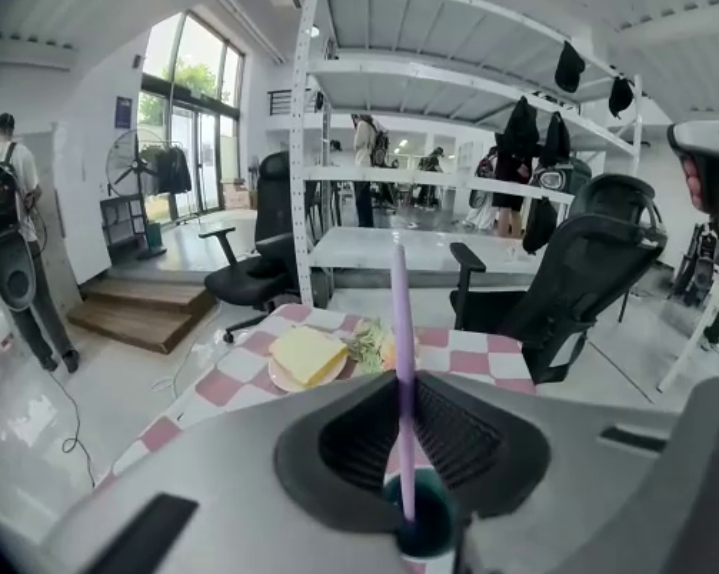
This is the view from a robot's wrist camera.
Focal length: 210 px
Query: What's farther from the viewpoint: the surface at [255, 167] or the surface at [278, 196]?
Result: the surface at [255, 167]
Query: Please tell me whether the surface at [423, 319] or the surface at [213, 287] is farther from the camera.
Result: the surface at [423, 319]
Query: camera to the surface at [205, 212] distance pls
In metres, please.
Result: 4.2 m
Query: 0.58 m — is the surface at [393, 461] closer than that to the camera? Return a boolean.
Result: true
Query: If I'm looking through this camera, how far away is the surface at [585, 153]? In metres, please.
Result: 0.9 m
Query: what is distance between the surface at [278, 196] and the surface at [205, 212]
In metres, please.
Result: 4.2 m
